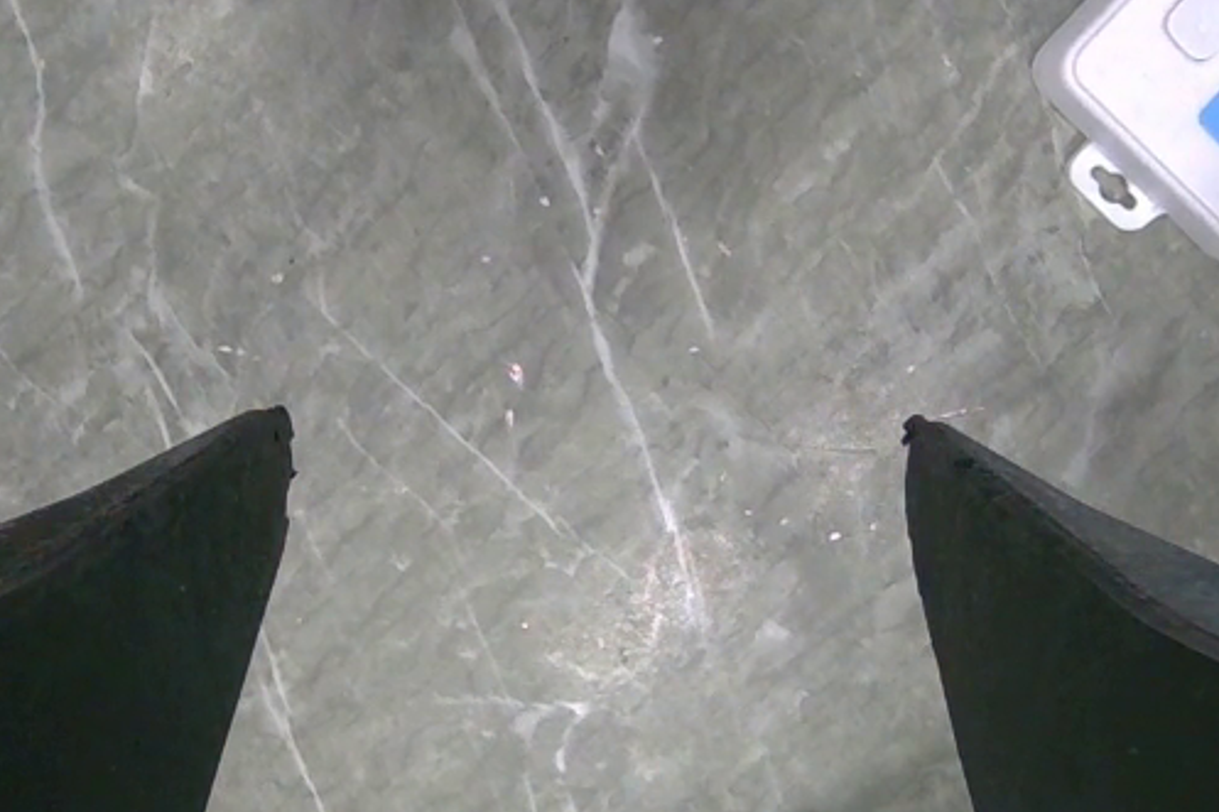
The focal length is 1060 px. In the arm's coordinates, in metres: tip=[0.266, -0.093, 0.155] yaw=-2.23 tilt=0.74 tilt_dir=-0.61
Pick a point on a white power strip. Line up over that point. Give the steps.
White power strip: at (1207, 52)
Going straight down, the gripper lands at: (641, 294)
Gap right in the image ≈ 0.133 m
Gap up in the image ≈ 0.063 m
Image right, in the arm's axes = (cos(yaw), sin(yaw)) = (cos(-2.23), sin(-2.23)) = (-0.612, -0.790)
Image up, in the arm's axes = (-sin(yaw), cos(yaw)) = (0.790, -0.612)
Move = gap right * image right + gap up * image up = 0.133 * (-0.612, -0.790) + 0.063 * (0.790, -0.612) = (-0.032, -0.144) m
Target = tip + move = (0.266, -0.093) + (-0.032, -0.144) = (0.234, -0.237) m
Length of the move = sqrt((-0.032)^2 + (-0.144)^2) = 0.148 m
Lined up before the move (within 0.02 m)? 0.148 >= 0.02, so no
